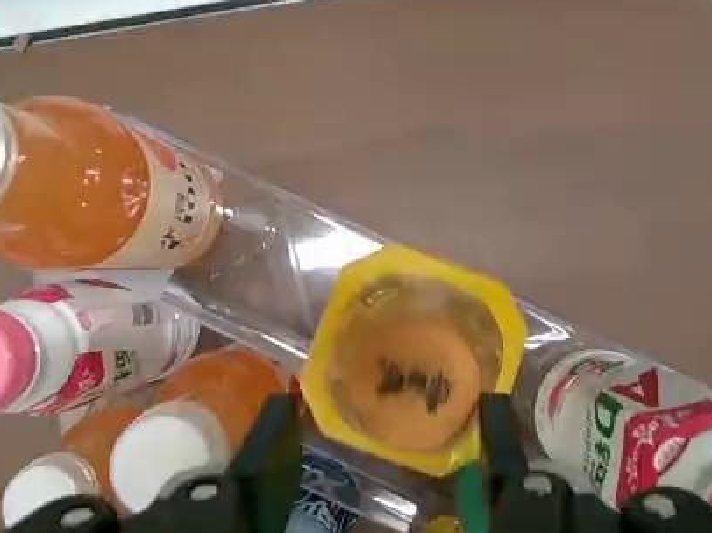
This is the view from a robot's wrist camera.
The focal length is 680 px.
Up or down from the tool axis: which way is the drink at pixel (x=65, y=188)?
Up.
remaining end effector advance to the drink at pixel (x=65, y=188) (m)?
0.070 m.
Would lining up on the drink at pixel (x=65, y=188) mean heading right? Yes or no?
No.
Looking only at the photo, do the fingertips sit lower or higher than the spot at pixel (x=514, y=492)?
Higher.
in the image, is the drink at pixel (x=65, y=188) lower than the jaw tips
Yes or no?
No.
